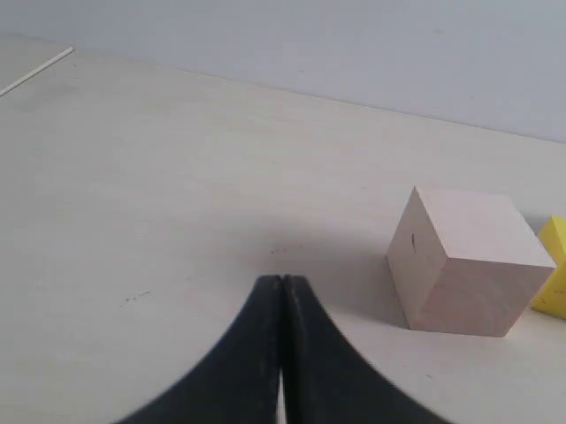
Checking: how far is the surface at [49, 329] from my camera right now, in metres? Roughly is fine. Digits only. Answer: 0.29
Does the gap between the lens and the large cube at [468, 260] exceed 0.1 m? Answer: yes
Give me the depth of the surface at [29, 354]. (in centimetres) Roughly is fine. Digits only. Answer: 27
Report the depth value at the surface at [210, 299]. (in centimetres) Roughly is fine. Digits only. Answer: 33
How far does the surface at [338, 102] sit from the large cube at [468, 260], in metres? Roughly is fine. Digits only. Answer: 0.42
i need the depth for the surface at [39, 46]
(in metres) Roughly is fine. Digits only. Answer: 0.66
